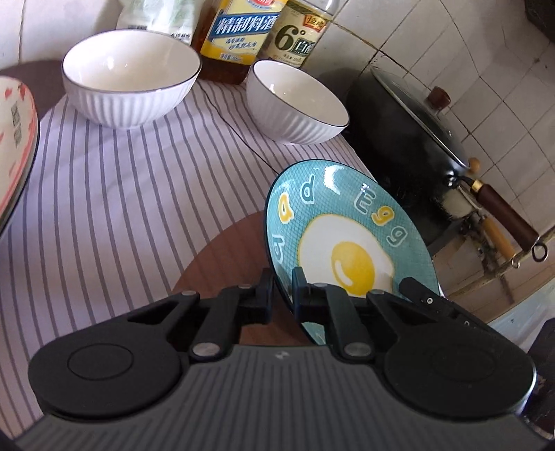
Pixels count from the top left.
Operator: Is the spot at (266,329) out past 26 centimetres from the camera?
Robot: No.
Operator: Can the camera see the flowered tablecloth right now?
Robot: No.
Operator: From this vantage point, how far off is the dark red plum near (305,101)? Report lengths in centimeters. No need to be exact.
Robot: Not in the image.
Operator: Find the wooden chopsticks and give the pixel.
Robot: Wooden chopsticks not visible.
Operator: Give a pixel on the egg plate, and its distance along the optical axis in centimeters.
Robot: (350,239), 24 centimetres
